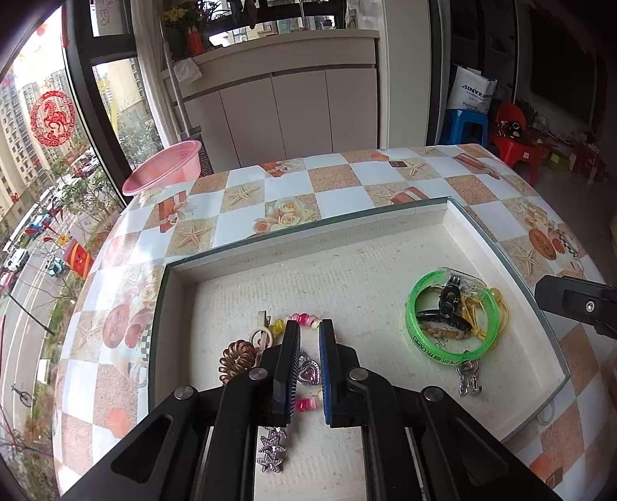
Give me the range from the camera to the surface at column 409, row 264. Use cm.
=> 20.3 cm.
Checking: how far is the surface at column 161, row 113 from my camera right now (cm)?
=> 101.1 cm.
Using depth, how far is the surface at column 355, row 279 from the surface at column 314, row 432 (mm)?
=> 125 mm.
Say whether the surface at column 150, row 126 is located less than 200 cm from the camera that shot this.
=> Yes.
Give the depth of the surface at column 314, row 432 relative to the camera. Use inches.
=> 4.8 in.
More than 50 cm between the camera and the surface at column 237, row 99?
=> Yes.
